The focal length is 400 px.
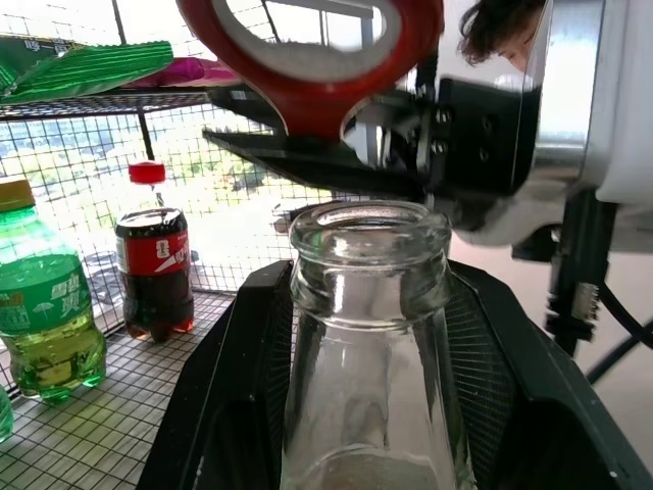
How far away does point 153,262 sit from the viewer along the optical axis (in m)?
0.346

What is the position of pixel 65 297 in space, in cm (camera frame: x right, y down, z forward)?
(-18.2, 3.4, 27.6)

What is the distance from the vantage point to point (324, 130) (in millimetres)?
117

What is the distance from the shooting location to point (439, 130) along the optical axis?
12.1 cm

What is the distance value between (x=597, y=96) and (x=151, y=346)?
0.363 m

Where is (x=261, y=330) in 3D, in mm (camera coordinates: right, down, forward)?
(-12, 15, 73)

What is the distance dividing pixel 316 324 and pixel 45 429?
28.4 centimetres

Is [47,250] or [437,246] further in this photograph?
[47,250]

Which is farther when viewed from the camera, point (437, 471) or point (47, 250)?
point (47, 250)

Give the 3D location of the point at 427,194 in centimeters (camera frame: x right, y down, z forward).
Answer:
(3.2, -1.8, 13.2)

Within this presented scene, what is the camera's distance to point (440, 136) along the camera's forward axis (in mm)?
122

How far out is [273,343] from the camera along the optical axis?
7.6cm

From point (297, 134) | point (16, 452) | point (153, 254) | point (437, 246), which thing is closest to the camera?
point (437, 246)

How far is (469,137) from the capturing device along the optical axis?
0.119m

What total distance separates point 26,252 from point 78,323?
0.061 metres

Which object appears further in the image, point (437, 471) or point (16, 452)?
point (16, 452)

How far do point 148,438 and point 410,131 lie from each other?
0.792ft

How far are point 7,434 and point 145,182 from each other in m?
0.199

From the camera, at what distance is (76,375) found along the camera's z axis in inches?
11.62

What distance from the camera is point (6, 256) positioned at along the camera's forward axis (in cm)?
25.0

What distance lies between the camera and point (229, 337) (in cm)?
6.9

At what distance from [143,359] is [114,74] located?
249 mm

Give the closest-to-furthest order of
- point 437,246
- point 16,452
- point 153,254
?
point 437,246 < point 16,452 < point 153,254
